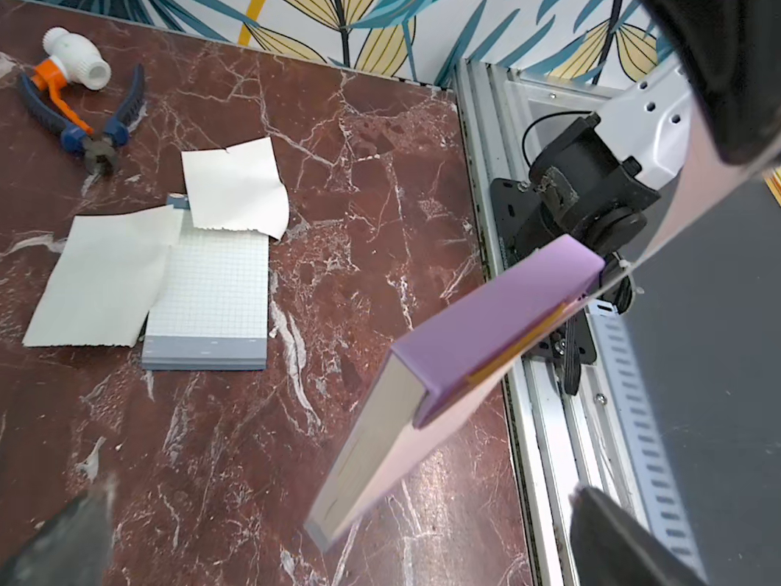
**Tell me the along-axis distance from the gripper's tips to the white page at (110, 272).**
271 mm

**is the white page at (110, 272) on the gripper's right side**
No

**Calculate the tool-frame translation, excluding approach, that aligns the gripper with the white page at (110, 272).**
Left 179 mm; down 117 mm

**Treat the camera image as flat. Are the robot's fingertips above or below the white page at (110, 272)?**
Below

